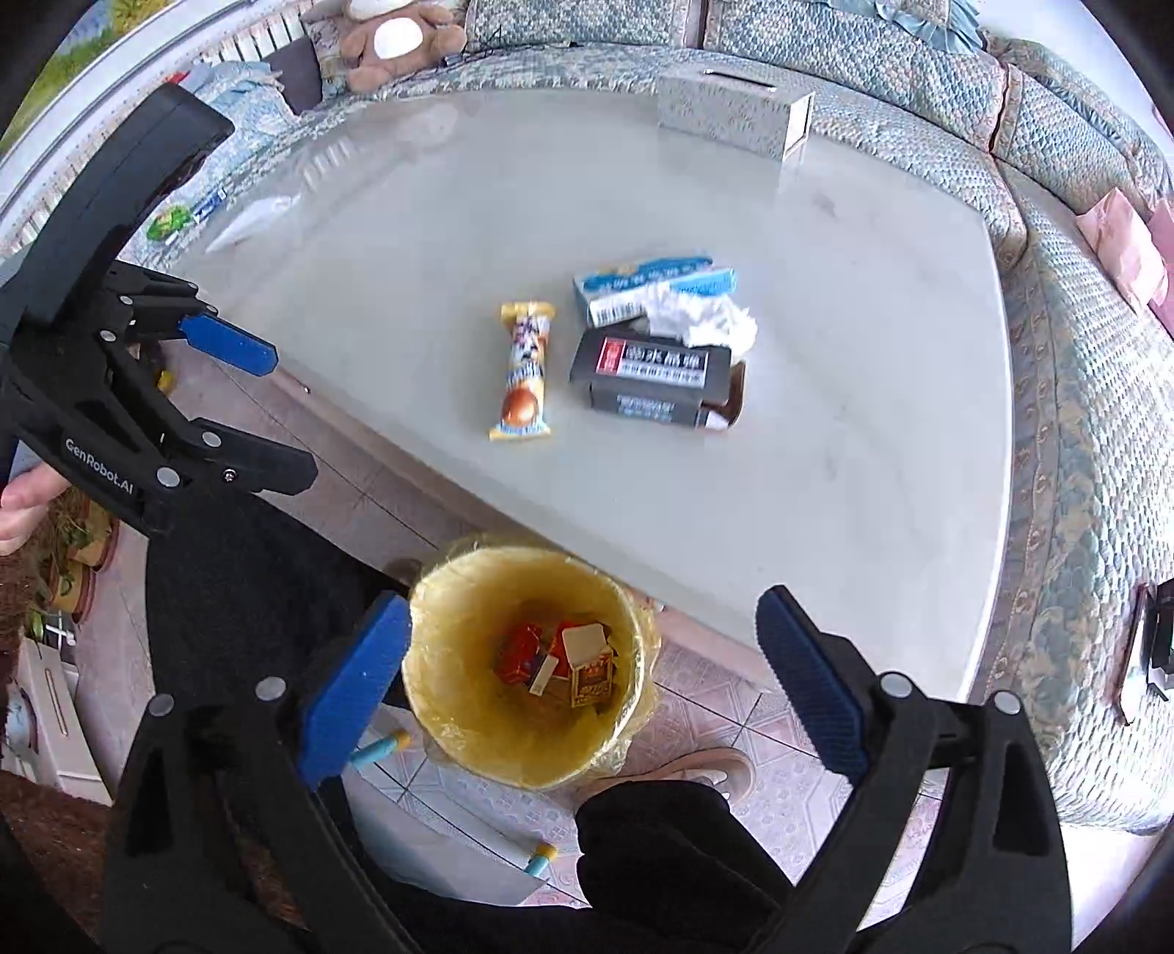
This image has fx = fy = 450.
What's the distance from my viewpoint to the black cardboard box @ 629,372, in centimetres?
Looks like 27.5 centimetres.
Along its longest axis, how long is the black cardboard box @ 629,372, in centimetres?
I make the black cardboard box @ 629,372 about 10.7 centimetres.
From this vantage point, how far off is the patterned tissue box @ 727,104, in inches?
Maybe 15.8 inches.
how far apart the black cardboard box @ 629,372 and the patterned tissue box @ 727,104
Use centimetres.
approx 43.7 centimetres
